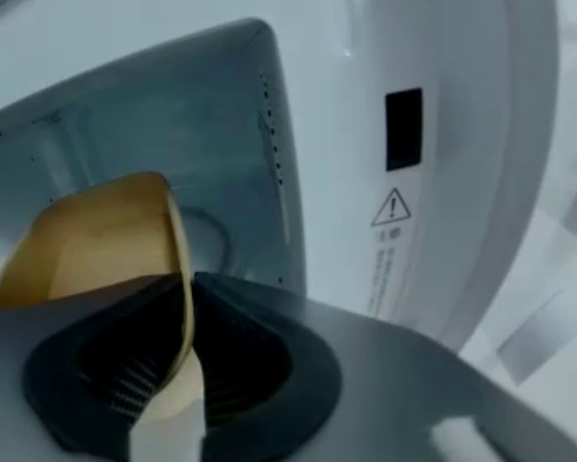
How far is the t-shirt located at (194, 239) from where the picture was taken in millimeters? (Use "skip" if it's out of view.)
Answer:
skip
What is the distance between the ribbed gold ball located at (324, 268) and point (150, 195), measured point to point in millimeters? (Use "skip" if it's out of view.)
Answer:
skip
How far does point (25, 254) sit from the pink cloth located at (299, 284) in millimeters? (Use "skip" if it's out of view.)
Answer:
skip
